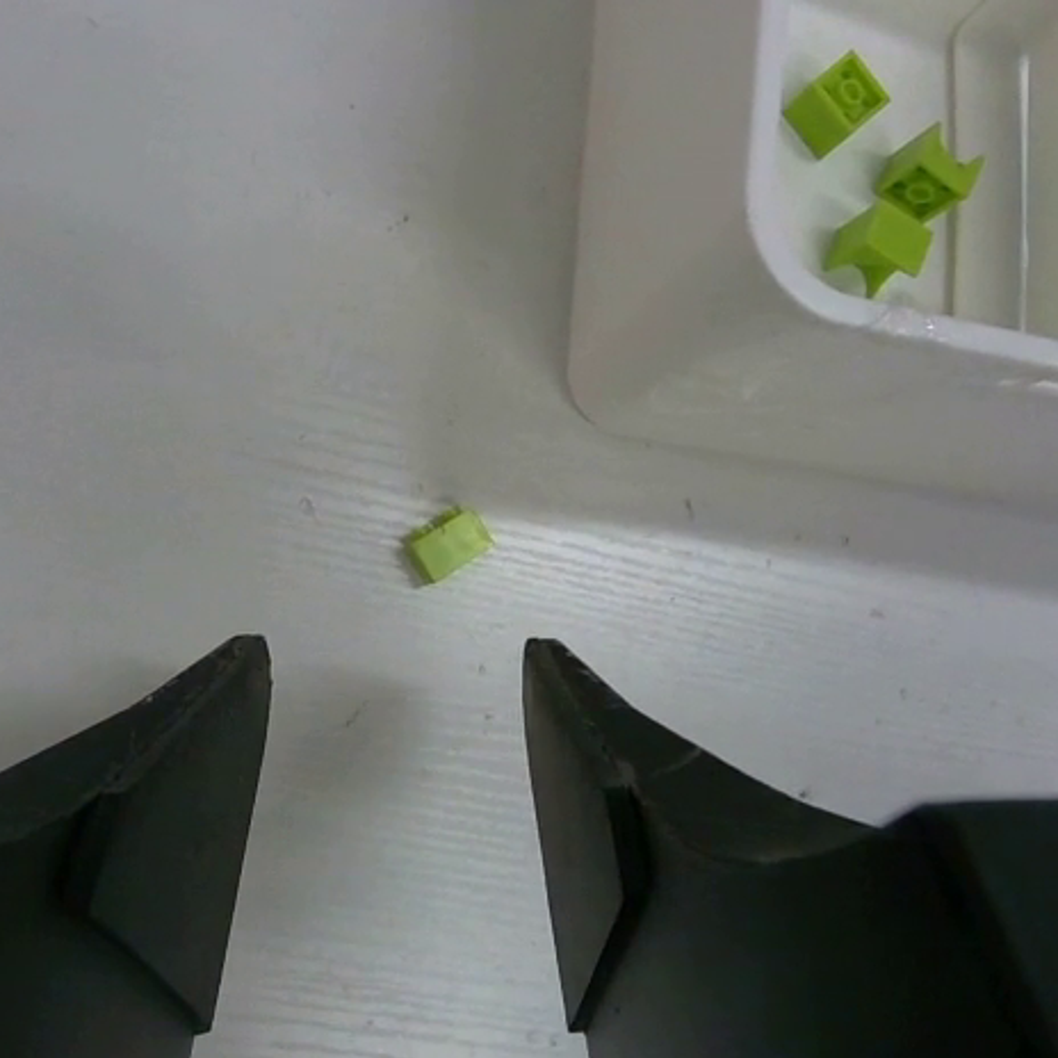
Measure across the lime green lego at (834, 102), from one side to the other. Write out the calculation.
Physical span ≈ 1.6 cm
Edges: (816, 80), (856, 130)
Apparent span = sqrt((856 - 816)^2 + (130 - 80)^2) = 64 px
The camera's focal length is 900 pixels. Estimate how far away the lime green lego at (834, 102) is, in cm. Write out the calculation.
Distance from the camera = focal length * physical span / apparent span = 900 * 1.6 / 64 = 22.5 cm
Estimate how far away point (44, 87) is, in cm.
18.1
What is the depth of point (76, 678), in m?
0.173
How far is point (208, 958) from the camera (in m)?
0.111
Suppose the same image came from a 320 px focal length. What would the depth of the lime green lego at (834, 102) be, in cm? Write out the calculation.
Distance from the camera = focal length * physical span / apparent span = 320 * 1.6 / 64 = 8.0 cm
